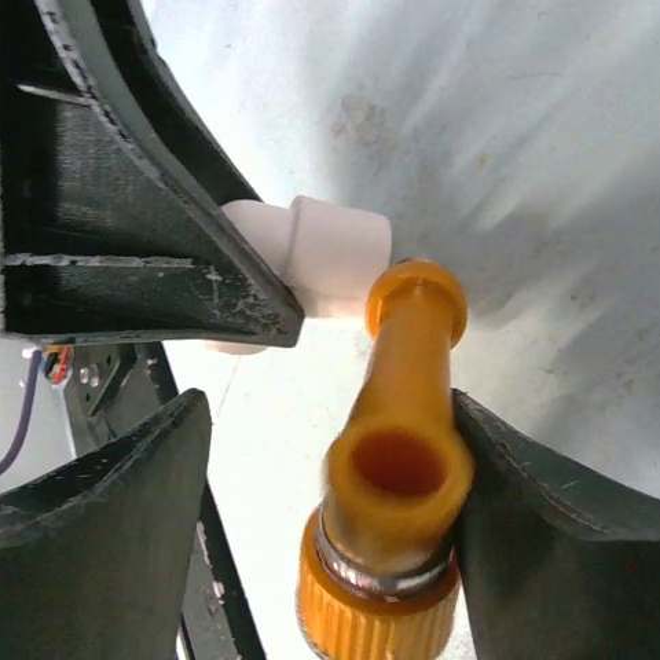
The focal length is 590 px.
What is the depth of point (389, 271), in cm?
15.5
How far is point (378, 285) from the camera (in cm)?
15.5
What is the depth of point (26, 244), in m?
0.141
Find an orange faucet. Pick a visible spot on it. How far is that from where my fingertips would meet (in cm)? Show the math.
Where the fingertips would meet: at (319, 402), depth ~ 14.9 cm
Orange faucet: at (380, 571), depth ~ 10.4 cm
Forward = object depth - fingertip depth = 10.4 - 14.9 = -4.5 cm
Right of the fingertips ~ 1.1 cm
Down from the fingertips ~ 2.5 cm
Total distance = sqrt(forward**2 + right**2 + down**2) = sqrt((-4.5)**2 + 1.1**2 + 2.5**2) = 5.3 cm
